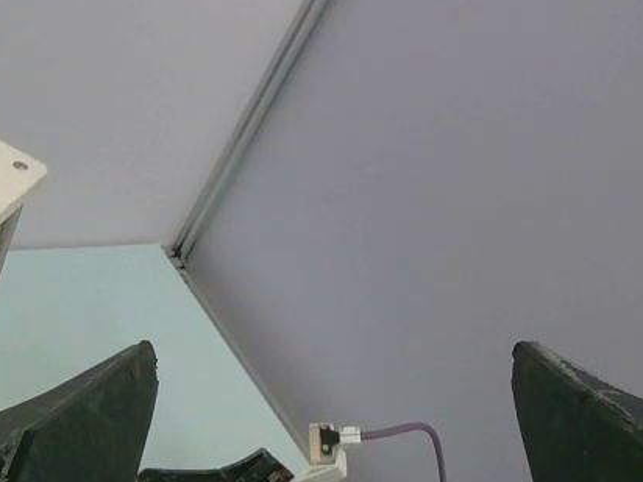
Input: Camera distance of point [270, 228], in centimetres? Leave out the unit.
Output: 104.3
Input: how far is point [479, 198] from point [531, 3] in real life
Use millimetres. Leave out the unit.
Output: 242
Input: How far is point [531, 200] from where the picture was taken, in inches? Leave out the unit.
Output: 29.8
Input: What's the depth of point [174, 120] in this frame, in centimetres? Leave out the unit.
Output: 95.4
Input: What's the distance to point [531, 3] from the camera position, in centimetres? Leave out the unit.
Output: 75.0
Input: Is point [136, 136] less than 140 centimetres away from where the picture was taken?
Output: Yes.
